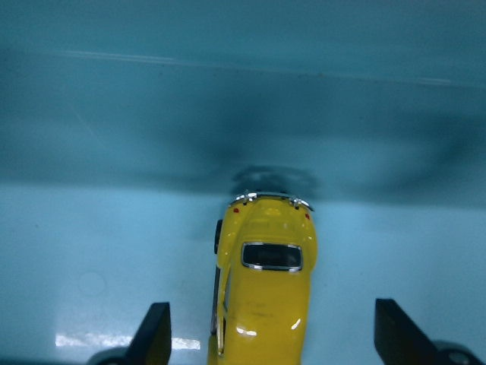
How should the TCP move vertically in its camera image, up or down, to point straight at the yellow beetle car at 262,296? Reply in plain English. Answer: Move up in the image.
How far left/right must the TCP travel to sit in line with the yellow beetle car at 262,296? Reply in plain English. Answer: Probably 0.5cm to the left.
